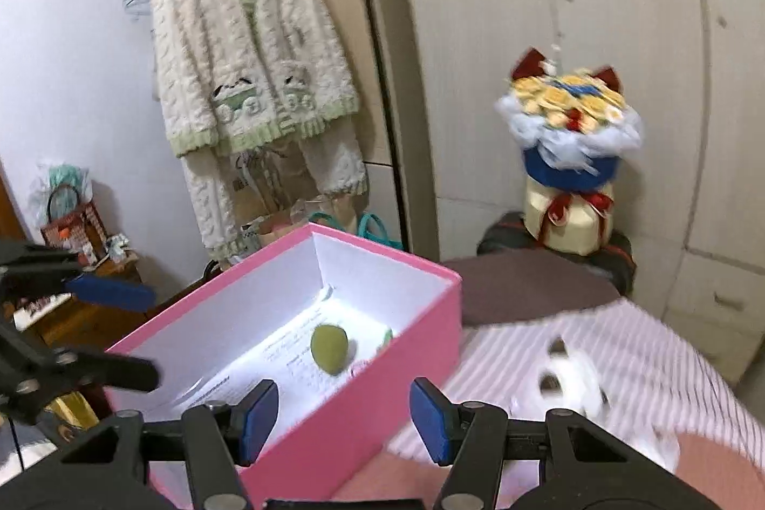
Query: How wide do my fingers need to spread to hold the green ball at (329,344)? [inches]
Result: 1.5 in.
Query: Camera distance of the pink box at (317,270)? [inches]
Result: 19.7 in.
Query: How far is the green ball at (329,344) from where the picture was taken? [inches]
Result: 16.2 in.
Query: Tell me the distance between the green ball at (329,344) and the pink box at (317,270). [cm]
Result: 12.0 cm.
